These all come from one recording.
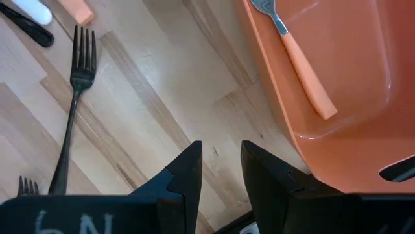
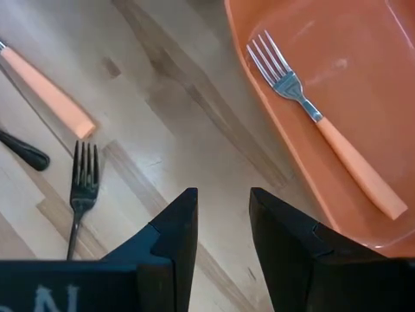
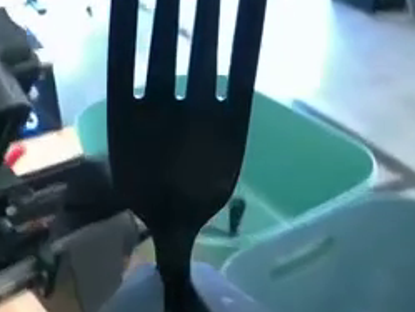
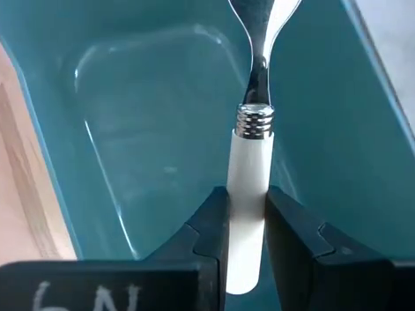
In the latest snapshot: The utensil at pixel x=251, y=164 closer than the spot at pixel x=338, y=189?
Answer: Yep
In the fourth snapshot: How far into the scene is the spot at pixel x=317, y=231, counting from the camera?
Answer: 2.8 inches
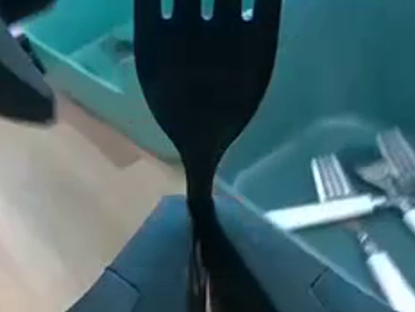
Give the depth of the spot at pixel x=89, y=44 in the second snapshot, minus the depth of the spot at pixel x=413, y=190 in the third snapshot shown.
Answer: -67.9 inches
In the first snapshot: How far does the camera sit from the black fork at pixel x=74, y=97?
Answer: 9.3 inches
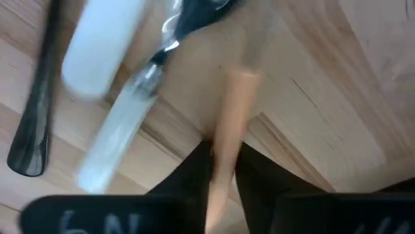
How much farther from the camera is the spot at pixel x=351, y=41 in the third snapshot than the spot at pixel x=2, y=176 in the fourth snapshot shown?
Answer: 116.7 inches
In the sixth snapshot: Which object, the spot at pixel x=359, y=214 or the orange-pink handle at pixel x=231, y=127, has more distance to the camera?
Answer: The orange-pink handle at pixel x=231, y=127
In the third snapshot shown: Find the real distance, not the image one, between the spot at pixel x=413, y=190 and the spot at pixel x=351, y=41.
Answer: 55.7 inches
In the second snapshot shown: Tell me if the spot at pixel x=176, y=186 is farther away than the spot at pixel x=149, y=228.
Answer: Yep
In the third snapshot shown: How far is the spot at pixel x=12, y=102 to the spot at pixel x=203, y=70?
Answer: 2.4 inches
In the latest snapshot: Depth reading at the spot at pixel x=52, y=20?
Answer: 2.8 inches
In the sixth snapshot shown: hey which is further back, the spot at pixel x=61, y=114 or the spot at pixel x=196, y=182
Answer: The spot at pixel x=61, y=114
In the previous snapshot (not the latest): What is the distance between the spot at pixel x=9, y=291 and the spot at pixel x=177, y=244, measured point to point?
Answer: 14.4 inches
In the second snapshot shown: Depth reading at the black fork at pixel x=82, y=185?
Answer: 10.3 inches
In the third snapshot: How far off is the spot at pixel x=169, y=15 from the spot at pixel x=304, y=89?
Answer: 105.3 inches
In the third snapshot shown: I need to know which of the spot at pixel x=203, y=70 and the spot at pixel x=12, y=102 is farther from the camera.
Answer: The spot at pixel x=12, y=102
